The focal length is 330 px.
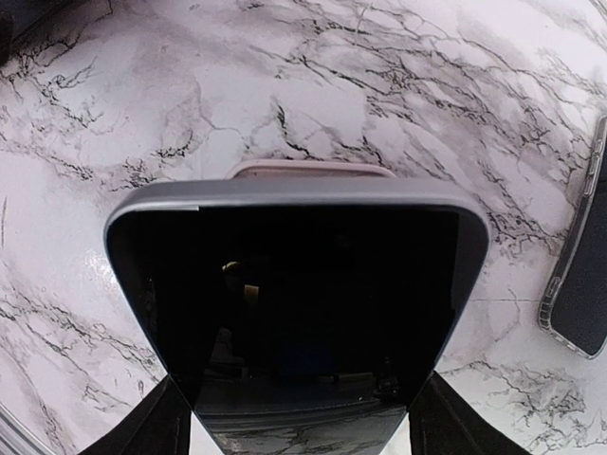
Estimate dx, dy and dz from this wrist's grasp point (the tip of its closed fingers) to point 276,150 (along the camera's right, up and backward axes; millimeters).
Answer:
(-10, 84, -46)

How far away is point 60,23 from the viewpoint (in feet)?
0.445

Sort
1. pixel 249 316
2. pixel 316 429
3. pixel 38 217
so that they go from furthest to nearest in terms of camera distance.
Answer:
1. pixel 38 217
2. pixel 316 429
3. pixel 249 316

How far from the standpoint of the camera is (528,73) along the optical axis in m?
0.142

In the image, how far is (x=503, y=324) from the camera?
0.142 m

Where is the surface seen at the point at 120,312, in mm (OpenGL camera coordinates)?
(-84, -42, -138)

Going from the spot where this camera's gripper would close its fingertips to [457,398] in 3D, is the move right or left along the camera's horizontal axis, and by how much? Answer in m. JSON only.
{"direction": "right", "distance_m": 0.041}

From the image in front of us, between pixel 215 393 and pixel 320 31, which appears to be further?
pixel 320 31

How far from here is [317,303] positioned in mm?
61

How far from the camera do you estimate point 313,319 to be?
2.50 inches

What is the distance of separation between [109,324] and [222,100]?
0.120 meters

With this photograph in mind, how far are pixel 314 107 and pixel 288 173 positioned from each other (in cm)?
3.2

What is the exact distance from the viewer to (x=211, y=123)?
0.139 meters

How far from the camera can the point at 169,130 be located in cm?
13.8

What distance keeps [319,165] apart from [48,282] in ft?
0.495

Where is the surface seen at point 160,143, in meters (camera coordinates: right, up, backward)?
(-0.062, 0.037, -0.138)

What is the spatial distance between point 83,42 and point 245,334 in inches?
7.08

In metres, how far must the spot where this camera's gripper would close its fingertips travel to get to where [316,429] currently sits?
0.020

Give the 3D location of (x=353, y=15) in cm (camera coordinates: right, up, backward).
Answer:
(2.9, 10.6, -14.0)

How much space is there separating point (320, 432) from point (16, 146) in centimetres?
20.9

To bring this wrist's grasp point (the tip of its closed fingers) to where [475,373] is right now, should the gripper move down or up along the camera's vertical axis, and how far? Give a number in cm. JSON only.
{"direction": "down", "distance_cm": 2.6}

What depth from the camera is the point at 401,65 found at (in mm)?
141

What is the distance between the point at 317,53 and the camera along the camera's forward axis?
0.458 ft

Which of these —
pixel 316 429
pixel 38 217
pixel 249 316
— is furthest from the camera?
pixel 38 217

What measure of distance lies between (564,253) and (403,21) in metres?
0.154
